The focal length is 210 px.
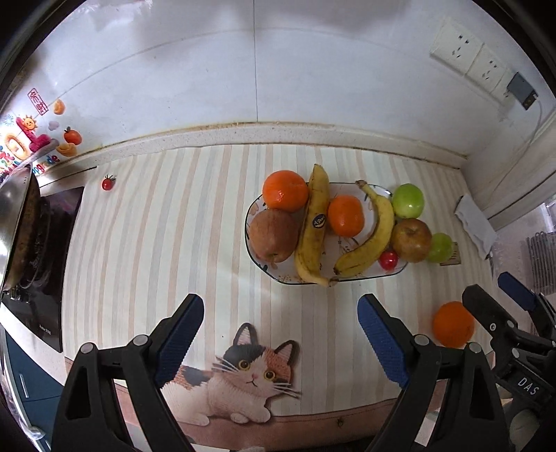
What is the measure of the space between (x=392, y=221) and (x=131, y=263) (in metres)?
0.43

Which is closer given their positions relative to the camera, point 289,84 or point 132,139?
point 289,84

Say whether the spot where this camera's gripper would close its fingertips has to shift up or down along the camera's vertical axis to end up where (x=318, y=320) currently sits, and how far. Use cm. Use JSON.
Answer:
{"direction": "down", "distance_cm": 8.2}

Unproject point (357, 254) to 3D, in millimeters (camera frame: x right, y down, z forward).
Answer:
(103, 22, 278)

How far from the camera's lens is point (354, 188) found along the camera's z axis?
334 millimetres

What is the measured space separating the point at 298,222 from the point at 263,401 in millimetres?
266

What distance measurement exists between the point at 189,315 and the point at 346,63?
0.35 m

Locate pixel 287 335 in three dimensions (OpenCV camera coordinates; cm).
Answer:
(0.8, 13.6, 27.8)

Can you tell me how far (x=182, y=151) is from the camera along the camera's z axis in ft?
1.23

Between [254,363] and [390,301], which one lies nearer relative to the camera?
[254,363]

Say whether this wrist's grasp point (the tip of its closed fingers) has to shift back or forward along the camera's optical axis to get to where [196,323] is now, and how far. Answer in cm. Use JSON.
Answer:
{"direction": "back", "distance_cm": 3.8}

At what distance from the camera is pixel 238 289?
0.30 metres

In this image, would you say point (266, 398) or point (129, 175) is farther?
point (129, 175)

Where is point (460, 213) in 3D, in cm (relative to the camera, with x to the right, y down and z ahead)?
(39.5, -5.4, 34.8)

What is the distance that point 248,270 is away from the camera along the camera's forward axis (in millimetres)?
304

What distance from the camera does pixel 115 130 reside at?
0.981 feet

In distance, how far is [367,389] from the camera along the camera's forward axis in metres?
0.25

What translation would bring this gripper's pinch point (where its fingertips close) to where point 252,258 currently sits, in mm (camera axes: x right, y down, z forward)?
(-38, -8, 152)

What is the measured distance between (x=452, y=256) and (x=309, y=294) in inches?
12.17

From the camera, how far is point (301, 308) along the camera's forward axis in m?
0.29

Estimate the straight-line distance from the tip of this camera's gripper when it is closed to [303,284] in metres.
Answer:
0.15

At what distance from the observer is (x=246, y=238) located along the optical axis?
292 mm

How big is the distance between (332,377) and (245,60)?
0.47 metres

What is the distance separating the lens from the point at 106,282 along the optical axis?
28.2cm

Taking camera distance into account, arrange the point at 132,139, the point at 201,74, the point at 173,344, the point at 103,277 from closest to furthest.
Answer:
the point at 173,344, the point at 201,74, the point at 103,277, the point at 132,139

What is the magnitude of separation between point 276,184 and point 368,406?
1.204 feet

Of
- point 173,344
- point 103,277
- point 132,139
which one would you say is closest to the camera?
point 173,344
